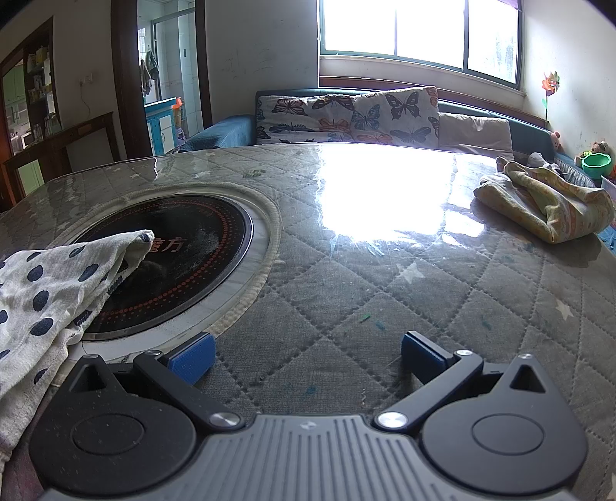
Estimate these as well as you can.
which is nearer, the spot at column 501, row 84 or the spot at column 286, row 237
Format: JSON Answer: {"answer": "spot at column 286, row 237"}
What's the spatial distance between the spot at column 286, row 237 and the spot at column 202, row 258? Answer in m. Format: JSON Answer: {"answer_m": 0.075}
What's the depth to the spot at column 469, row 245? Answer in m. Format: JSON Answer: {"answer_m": 0.237}
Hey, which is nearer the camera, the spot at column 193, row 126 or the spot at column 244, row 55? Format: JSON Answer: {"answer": "spot at column 244, row 55"}
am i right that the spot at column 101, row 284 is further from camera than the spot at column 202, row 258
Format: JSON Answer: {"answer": false}
